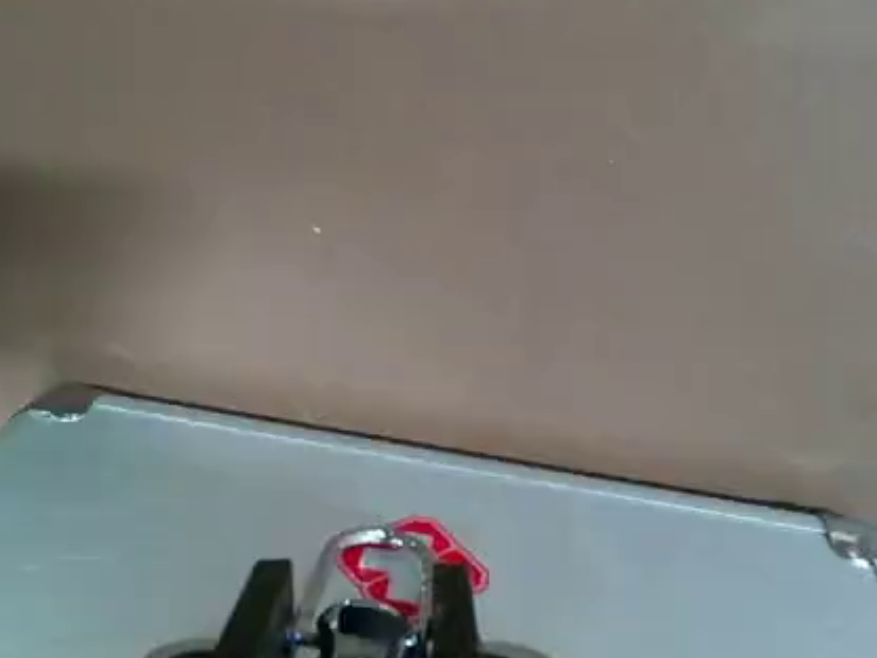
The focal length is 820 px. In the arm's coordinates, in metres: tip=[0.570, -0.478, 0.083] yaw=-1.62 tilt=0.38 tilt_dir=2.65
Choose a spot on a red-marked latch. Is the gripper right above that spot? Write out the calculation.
Red-marked latch: pixel (359, 562)
Spot straight below the gripper: (365, 605)
Error right in the picture ≈ -0.008 m
Error up in the picture ≈ -0.015 m, ignoring height (the point only appears above the landing spot because of the viewpoint)
Picture right, in the arm's axes = (cos(yaw), sin(yaw)) = (cos(-1.62), sin(-1.62)) = (-0.049, -0.999)
Picture up, in the arm's axes = (-sin(yaw), cos(yaw)) = (0.999, -0.049)
Move = error right × picture right + error up × picture up = -0.008 × (-0.049, -0.999) + (-0.015) × (0.999, -0.049) = (-0.015, 0.009) m
New position = tip + move = (0.570, -0.478) + (-0.015, 0.009) = (0.555, -0.469) m
Length of the move = √((-0.015)² + 0.009²) = 0.017 m
Lined up (within 0.02 m)? 0.017 < 0.02, so yes
